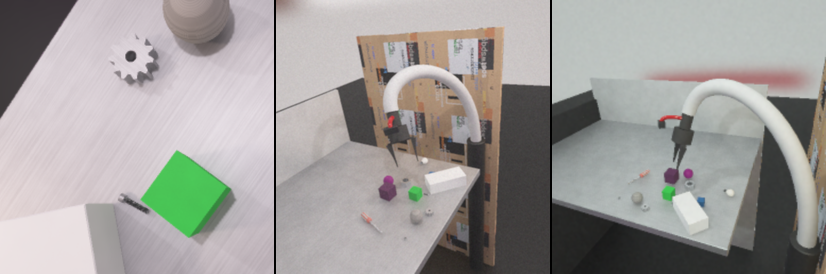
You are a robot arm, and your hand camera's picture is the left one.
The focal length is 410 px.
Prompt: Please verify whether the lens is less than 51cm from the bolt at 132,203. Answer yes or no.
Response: Yes.

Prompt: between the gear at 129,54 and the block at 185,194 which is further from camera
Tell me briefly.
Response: That would be the gear.

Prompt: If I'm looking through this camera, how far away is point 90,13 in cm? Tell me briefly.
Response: It's about 31.4cm away.

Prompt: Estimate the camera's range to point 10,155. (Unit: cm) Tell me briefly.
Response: 31.7cm, roughly.

